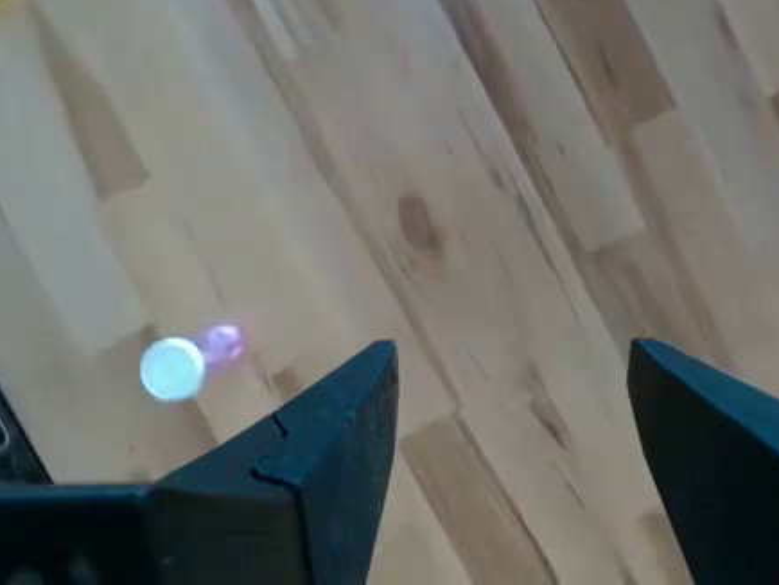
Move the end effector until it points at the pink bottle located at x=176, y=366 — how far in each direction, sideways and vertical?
Go 139 millimetres left and 77 millimetres down.

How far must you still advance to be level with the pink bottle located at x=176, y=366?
Close to 127 millimetres.

